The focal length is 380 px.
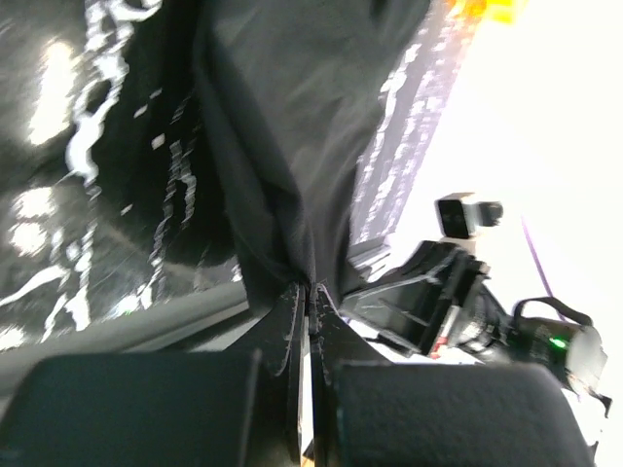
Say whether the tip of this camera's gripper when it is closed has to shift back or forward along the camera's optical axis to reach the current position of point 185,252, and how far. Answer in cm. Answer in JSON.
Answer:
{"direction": "forward", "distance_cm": 4.6}

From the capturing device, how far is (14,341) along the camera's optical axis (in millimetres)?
130

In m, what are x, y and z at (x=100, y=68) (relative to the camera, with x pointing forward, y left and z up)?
(0.117, 0.066, 0.053)

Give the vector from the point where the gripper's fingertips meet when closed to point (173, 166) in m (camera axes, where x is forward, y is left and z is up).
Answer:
(0.014, 0.058, 0.050)

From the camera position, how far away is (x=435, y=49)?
47.9cm

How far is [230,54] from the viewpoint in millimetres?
156

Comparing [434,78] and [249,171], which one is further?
[434,78]

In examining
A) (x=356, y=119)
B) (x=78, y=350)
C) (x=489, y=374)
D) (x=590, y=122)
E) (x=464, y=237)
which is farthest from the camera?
(x=590, y=122)

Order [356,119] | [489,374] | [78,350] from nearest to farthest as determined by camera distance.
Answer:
[489,374] → [78,350] → [356,119]

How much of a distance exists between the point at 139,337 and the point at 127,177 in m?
0.09

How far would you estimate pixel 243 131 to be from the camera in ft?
0.53

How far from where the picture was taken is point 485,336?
34.6 cm

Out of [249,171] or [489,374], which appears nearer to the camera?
[489,374]

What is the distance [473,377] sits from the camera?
3.3 centimetres

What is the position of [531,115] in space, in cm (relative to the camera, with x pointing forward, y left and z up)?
(75.6, -43.9, 24.5)

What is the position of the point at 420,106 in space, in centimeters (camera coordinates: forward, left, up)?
(53.7, -15.2, 18.6)

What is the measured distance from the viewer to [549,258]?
76.7 cm

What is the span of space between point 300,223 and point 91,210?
0.08m

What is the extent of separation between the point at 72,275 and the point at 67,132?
54 millimetres

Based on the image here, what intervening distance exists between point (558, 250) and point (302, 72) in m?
0.75

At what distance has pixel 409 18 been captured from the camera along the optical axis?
1.070 feet

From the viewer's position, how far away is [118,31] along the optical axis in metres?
0.12

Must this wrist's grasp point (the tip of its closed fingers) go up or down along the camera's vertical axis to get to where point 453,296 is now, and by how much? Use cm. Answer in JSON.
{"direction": "down", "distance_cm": 3.2}

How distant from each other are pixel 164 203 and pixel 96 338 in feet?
0.22

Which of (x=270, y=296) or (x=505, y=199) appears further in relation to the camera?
(x=505, y=199)

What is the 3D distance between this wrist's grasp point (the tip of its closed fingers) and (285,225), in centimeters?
3.4

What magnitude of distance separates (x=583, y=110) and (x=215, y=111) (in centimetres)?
82.2
